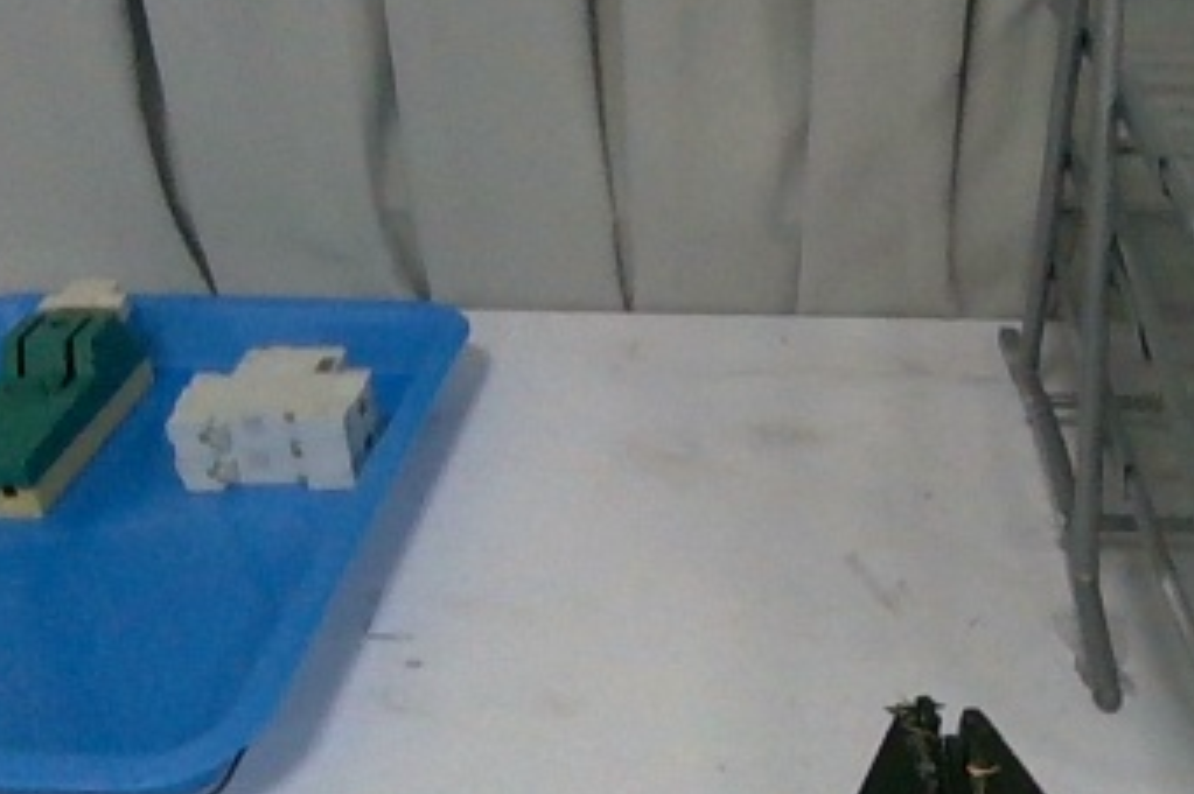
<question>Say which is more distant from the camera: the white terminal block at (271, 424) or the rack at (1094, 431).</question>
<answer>the white terminal block</answer>
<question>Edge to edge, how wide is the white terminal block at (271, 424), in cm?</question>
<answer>around 8.3 centimeters</answer>
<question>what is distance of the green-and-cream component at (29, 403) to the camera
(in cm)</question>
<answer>around 60.1 centimeters</answer>
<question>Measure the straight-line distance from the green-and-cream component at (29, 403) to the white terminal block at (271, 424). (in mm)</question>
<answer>around 116 millimeters</answer>
